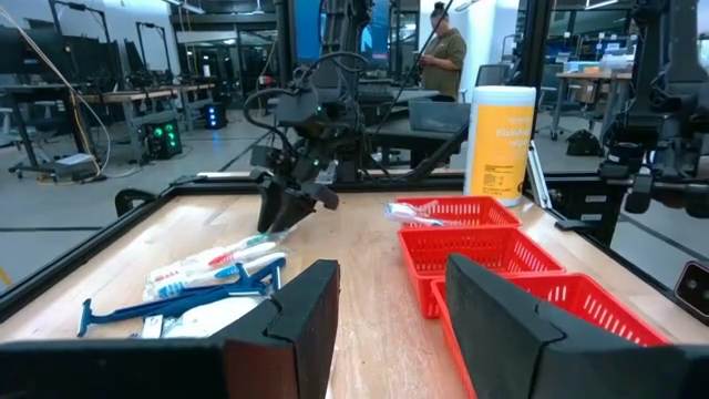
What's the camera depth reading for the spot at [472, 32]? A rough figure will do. 4.1 m
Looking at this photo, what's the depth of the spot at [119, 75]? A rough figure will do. 3.8 m
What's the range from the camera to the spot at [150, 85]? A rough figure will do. 4.1 m
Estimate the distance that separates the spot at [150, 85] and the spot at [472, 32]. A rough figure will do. 3.8 m
